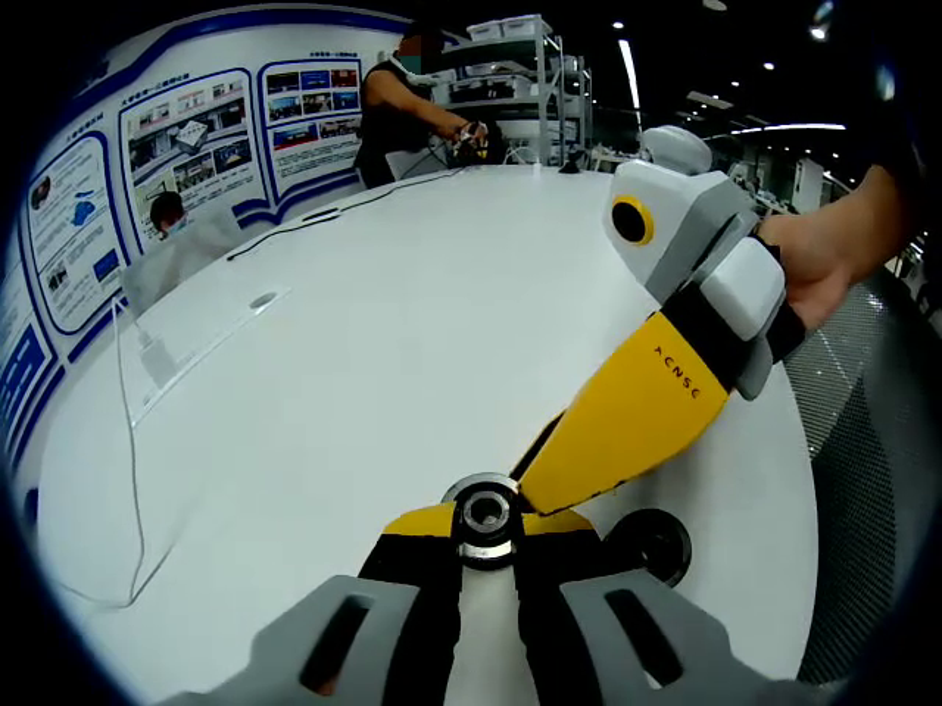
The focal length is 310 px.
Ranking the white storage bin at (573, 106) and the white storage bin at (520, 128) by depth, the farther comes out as the white storage bin at (520, 128).
